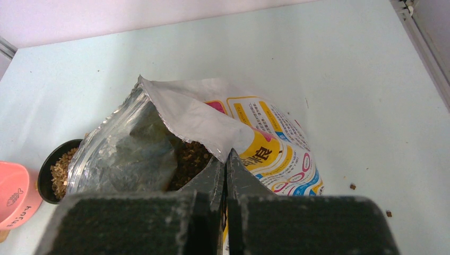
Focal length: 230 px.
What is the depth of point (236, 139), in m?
0.14
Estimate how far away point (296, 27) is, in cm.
57.4
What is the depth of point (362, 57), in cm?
50.1
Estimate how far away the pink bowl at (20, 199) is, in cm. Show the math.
Physical size ≈ 11.5 cm
Opposite edges: (20, 165), (20, 224)
Size in pixels = 224 - 165 = 59 px
Distance = focal length × physical size / size in pixels = 230 × 11.5 / 59 = 44.8 cm
